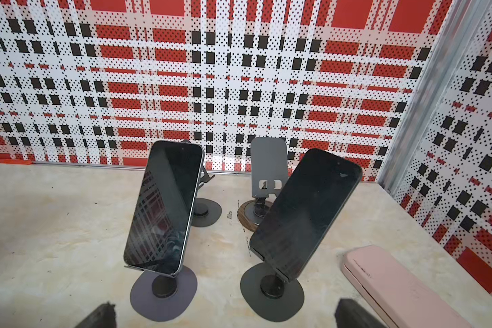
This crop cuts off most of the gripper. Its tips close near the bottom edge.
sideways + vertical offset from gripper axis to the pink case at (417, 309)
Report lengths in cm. 22.9cm right and 15.1cm down
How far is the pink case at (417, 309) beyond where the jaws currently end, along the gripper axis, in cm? 11.7cm
